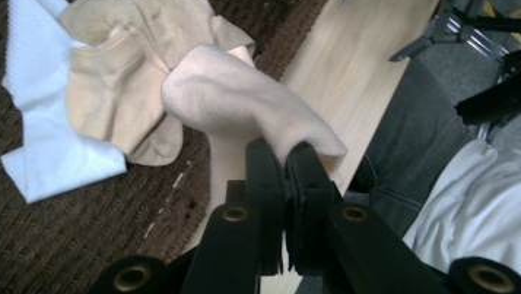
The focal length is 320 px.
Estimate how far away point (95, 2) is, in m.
0.271
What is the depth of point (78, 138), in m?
0.277
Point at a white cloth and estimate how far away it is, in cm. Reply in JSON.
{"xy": [63, 161], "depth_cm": 27.2}
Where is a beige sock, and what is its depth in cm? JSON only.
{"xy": [118, 70], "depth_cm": 25.5}
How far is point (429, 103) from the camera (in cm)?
47.5
